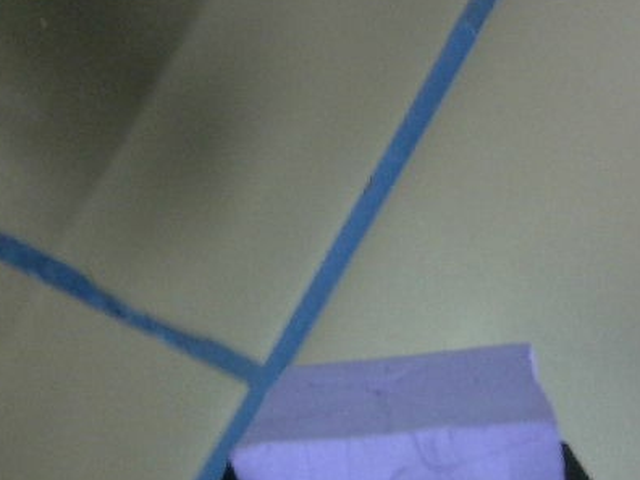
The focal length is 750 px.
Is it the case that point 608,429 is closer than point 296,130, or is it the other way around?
point 296,130

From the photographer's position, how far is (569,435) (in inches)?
12.80

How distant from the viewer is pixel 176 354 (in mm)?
295

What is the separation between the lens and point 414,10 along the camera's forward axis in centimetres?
29.4

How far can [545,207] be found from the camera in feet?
1.02

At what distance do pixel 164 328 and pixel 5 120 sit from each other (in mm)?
97

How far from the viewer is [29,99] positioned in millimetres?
275

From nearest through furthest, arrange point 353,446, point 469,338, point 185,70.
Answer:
point 353,446, point 185,70, point 469,338

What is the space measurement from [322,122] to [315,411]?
0.544ft

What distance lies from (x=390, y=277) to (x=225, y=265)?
6.6 centimetres

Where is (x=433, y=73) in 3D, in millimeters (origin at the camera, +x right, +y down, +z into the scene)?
(46, -67, 298)

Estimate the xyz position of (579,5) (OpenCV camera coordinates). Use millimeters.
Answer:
(107, -97, 303)

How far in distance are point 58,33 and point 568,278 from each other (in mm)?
225

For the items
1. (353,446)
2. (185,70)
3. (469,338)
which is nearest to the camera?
(353,446)

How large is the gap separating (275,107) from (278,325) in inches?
3.41

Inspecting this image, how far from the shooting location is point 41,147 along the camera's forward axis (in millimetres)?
277

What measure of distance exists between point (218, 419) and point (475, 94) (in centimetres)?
16.7

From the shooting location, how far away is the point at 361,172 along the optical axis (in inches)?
11.73

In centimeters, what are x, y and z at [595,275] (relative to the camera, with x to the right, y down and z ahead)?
(11.8, 1.5, 31.6)

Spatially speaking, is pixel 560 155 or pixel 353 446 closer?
pixel 353 446

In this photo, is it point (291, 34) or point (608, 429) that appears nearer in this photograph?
point (291, 34)

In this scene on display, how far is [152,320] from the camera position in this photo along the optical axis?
29.3 centimetres

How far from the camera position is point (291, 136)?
0.956ft
